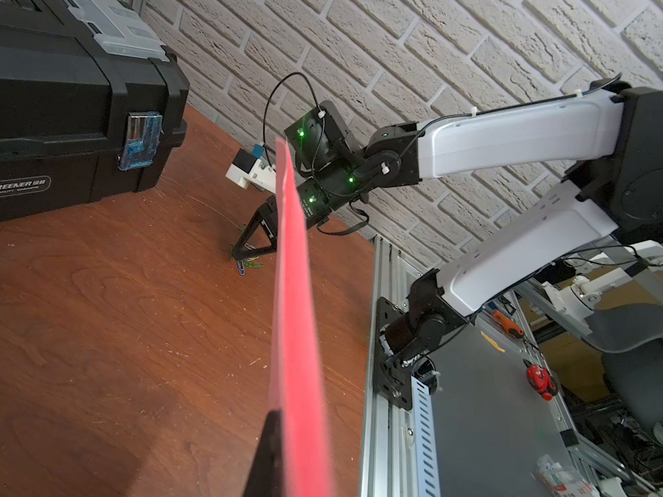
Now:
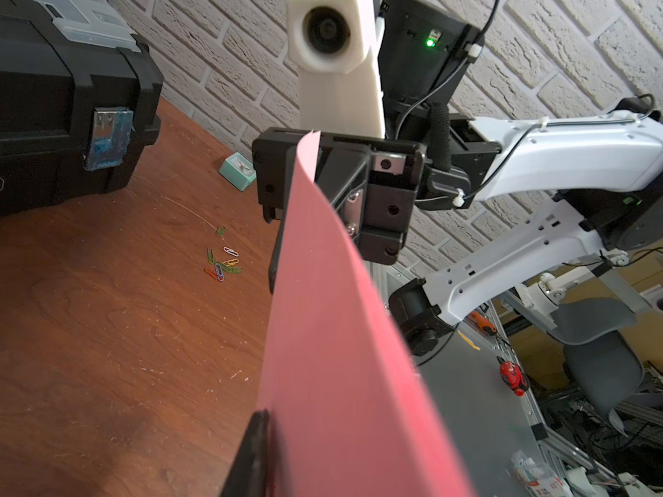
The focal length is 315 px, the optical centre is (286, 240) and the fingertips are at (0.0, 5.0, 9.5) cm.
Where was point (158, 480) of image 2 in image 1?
[182, 452]
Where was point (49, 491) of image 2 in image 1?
[87, 452]
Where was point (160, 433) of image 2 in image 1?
[185, 410]
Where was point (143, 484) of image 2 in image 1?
[169, 454]
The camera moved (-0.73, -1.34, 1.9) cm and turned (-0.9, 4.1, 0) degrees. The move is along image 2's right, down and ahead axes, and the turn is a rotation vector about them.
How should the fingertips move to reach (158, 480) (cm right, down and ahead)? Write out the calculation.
Match in image 1: (182, 452)
Lens distortion: small
With the camera's turn undone = (182, 452) rotated by (0.9, -4.1, 0) degrees = (158, 450)
Parallax in y = 450 - 480 = -30 px
Pixels from centre = 450 - 240 = 210 px
Depth = (focal length * move down - pixels from centre * move ahead) / parallax = (315 * (-1.34) - 210 * 1.9) / (-30) = (-422.1 - 399) / (-30) = -821.1 / (-30) = 27.4 cm
Right of the camera: about -11.1 cm
Down from the camera: about 19.6 cm
From the fingertips = (right, down, depth) - fingertips = (-11.1, 19.6, 27.4) - (0.0, 5.0, 9.5) = (-11.1, 14.6, 17.9) cm
Between the fingers? no
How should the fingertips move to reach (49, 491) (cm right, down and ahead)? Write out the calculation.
Match in image 1: (87, 452)
Lens distortion: small
With the camera's turn undone = (87, 452) rotated by (0.9, -4.1, 0) degrees = (56, 455)
Parallax in y = 455 - 491 = -36 px
Pixels from centre = 455 - 240 = 215 px
Depth = (focal length * move down - pixels from centre * move ahead) / parallax = (315 * (-1.34) - 215 * 1.9) / (-36) = (-422.1 - 408.5) / (-36) = -830.6 / (-36) = 23.1 cm
Right of the camera: about -17.5 cm
Down from the camera: about 17.3 cm
From the fingertips = (right, down, depth) - fingertips = (-17.5, 17.3, 23.1) - (0.0, 5.0, 9.5) = (-17.5, 12.3, 13.6) cm
Between the fingers? no
